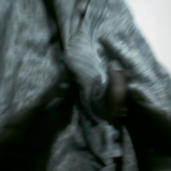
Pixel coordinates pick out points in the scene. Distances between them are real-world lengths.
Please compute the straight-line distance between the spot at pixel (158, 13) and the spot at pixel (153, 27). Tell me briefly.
Roughly 4 cm.

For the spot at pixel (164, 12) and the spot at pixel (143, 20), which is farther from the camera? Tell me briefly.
Farther: the spot at pixel (164, 12)

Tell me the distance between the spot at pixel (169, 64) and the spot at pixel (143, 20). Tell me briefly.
~9 cm

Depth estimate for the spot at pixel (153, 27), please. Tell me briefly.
Around 23 cm.

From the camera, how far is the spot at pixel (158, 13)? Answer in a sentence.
The spot at pixel (158, 13) sits about 25 cm away.

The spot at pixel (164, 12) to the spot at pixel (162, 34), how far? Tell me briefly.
About 6 cm apart.

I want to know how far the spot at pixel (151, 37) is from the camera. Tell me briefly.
22 cm.

